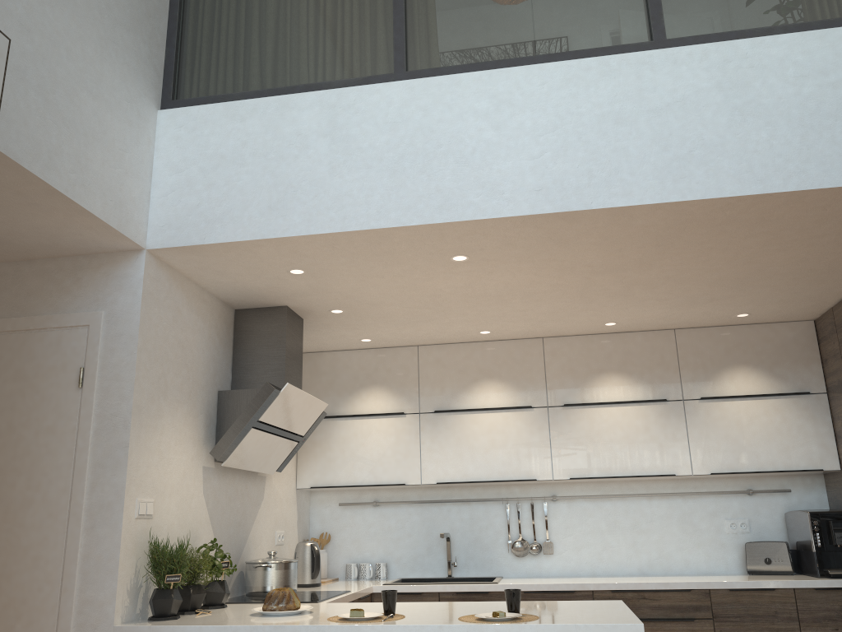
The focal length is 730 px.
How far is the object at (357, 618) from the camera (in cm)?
282.3
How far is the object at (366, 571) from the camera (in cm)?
497.2
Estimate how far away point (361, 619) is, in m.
2.853
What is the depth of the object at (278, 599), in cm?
310.9
